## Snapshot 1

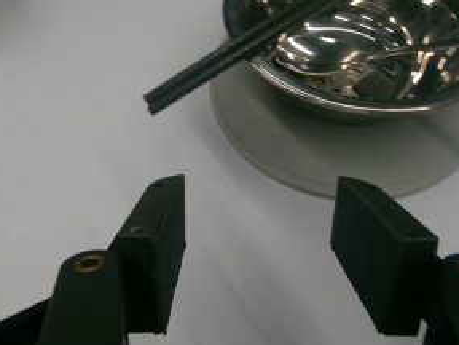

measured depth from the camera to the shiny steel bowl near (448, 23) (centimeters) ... 19
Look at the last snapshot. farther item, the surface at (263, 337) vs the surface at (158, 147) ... surface at (158, 147)
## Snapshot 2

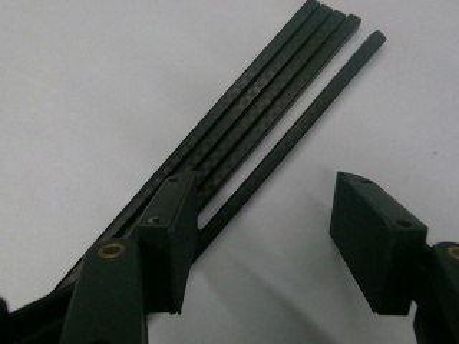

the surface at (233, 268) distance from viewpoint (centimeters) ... 11
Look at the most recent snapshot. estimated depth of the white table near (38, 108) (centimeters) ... 13
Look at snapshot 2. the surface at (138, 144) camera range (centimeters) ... 12
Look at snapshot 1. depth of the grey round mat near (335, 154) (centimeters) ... 18
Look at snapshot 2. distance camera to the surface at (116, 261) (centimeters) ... 6
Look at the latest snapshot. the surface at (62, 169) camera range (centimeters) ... 12
